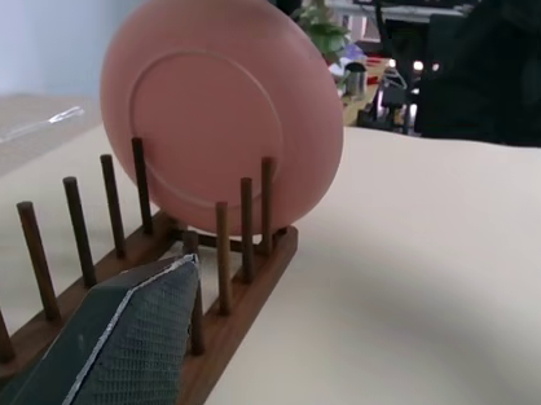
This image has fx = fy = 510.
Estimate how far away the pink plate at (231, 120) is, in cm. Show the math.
Physical size ≈ 18.4 cm
Edge pixels: (131, 14), (313, 206)
Apparent size = sqrt((313 - 131)^2 + (206 - 14)^2) = 265 px
Distance = focal length * physical size / apparent size = 510 * 18.4 / 265 = 35.4 cm
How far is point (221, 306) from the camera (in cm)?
32.2
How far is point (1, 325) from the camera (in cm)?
27.1
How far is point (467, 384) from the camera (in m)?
0.30
